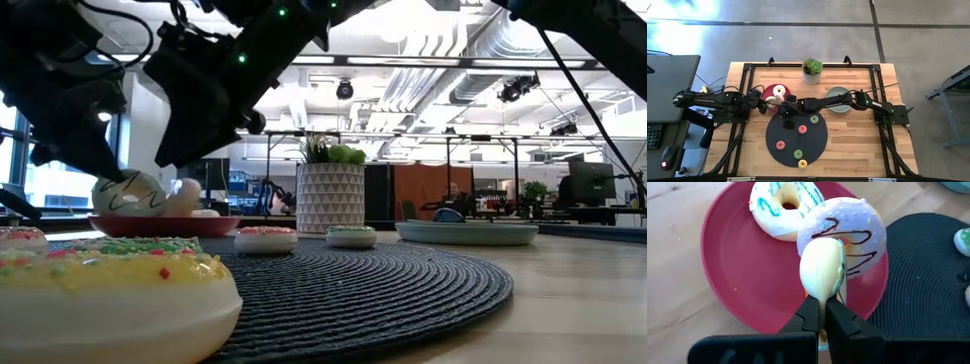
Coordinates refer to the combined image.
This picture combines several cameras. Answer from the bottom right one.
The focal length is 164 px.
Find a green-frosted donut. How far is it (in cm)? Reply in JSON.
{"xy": [820, 295], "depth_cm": 9.4}
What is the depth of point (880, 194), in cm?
27.6
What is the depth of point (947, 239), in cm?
28.2
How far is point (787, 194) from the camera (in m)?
0.193
